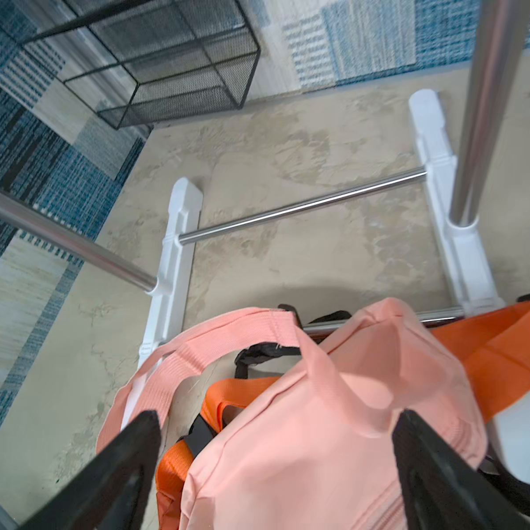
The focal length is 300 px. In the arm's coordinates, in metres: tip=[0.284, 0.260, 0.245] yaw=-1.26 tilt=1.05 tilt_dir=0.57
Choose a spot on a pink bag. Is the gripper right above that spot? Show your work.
Pink bag: pixel (316, 449)
Spot straight below the gripper: (367, 443)
Gap right in the picture: about -0.040 m
Gap up in the picture: about -0.004 m
Picture right, in the arm's axes = (cos(yaw), sin(yaw)) = (cos(-1.26), sin(-1.26)) = (0.306, -0.952)
Picture up, in the arm's axes = (-sin(yaw), cos(yaw)) = (0.952, 0.306)
Move = gap right * picture right + gap up * picture up = -0.040 * (0.306, -0.952) + (-0.004) * (0.952, 0.306) = (-0.016, 0.037) m
Target = tip + move = (0.284, 0.260) + (-0.016, 0.037) = (0.268, 0.297) m
Length of the move = sqrt((-0.016)^2 + 0.037^2) = 0.040 m
Lined up (within 0.02 m)? 0.040 >= 0.02, so no
